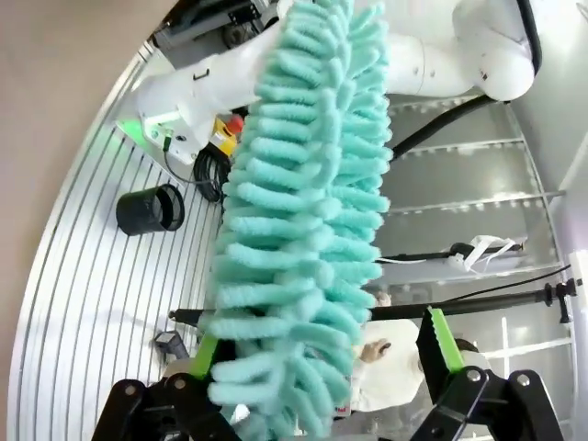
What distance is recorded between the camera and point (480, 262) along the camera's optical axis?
1.148 metres

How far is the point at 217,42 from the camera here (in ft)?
7.819

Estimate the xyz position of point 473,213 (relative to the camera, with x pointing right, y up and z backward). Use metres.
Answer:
(1.428, 0.095, -2.390)

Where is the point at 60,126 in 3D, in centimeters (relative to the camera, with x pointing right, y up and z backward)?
(-26.1, 11.0, -29.5)

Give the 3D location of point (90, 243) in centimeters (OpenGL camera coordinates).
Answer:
(-33.3, -3.0, -47.5)

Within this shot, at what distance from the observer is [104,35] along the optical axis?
0.350 metres

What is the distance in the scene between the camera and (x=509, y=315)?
6.827 ft

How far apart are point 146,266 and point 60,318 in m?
0.218

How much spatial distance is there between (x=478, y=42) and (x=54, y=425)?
2.855ft

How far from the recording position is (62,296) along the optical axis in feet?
1.341

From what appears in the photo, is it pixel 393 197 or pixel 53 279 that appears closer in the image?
pixel 53 279

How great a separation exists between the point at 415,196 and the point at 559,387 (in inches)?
74.77

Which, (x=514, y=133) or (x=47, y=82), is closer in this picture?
(x=47, y=82)

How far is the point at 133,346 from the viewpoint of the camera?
527mm

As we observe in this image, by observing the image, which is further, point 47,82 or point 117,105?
point 117,105

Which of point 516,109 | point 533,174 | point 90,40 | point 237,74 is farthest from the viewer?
point 516,109

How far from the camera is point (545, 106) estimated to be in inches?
79.72

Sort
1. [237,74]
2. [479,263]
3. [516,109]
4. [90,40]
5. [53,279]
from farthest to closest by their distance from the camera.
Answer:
[516,109], [479,263], [237,74], [53,279], [90,40]

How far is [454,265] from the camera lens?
3.764 feet

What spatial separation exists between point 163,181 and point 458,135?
2.600m

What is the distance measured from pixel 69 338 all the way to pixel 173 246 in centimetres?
31.1

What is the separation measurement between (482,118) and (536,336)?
184.6 centimetres

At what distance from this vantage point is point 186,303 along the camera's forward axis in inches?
27.28
